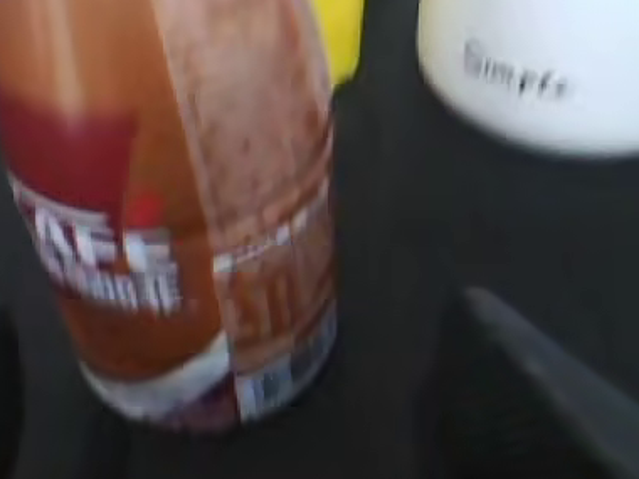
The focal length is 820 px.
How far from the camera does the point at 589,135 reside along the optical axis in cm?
20.4

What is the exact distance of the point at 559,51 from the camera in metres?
0.194

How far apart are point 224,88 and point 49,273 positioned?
51mm

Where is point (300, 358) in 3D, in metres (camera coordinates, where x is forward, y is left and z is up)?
(0.154, 0.004, -0.022)

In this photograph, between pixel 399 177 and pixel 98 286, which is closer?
pixel 98 286

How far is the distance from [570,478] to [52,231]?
0.081 meters

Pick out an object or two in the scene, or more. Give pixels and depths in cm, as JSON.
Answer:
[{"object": "bottle", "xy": [163, 133], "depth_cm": 11.0}]

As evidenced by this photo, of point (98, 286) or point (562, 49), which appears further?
point (562, 49)

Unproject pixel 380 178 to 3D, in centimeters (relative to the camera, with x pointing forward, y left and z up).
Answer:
(20.7, -1.5, 1.5)

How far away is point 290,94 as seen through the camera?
0.393 ft

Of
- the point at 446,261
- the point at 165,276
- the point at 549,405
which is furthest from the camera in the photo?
the point at 446,261

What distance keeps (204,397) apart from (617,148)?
0.389 ft

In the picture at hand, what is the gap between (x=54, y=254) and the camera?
13.0 centimetres

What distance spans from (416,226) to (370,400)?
0.048m

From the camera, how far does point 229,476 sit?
15.5cm

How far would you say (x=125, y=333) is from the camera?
13.8 cm

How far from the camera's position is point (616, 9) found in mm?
185

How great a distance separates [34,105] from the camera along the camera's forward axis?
0.358ft
